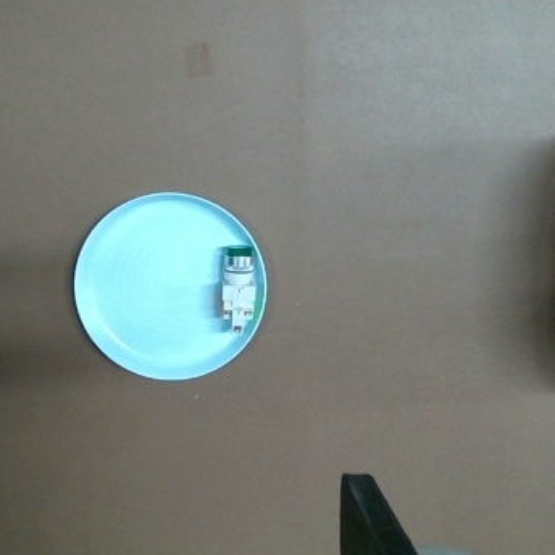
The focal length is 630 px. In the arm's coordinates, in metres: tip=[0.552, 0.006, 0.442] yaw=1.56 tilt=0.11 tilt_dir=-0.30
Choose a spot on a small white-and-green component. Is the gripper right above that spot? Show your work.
Small white-and-green component: pixel (237, 291)
Spot straight below the gripper: (202, 231)
Error right in the picture ≈ 0.033 m
Error up in the picture ≈ -0.052 m
Picture right, in the arm's axes = (cos(yaw), sin(yaw)) = (cos(1.56), sin(1.56)) = (0.011, 1.000)
Picture up, in the arm's axes = (-sin(yaw), cos(yaw)) = (-1.000, 0.011)
Move = error right × picture right + error up × picture up = 0.033 × (0.011, 1.000) + (-0.052) × (-1.000, 0.011) = (0.052, 0.032) m
Target = tip + move = (0.552, 0.006) + (0.052, 0.032) = (0.604, 0.038) m
Distance to move = √(0.052² + 0.032²) = 0.061 m
Lined up (within 0.02 m)? 0.061 ≥ 0.02, so no
